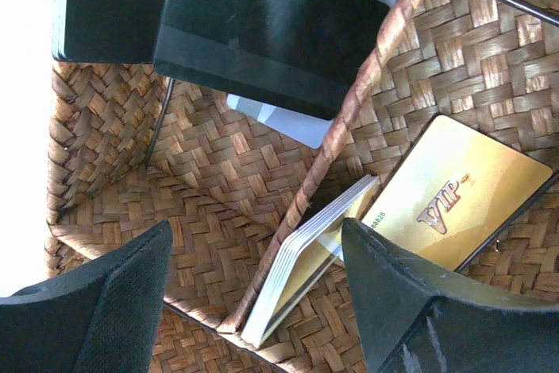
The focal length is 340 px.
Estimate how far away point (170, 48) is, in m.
0.15
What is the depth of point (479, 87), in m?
0.14
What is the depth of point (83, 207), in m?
0.21
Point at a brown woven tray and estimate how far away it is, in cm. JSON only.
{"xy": [485, 67], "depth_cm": 14.1}
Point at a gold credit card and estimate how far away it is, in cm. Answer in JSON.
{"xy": [464, 180], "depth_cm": 16.1}
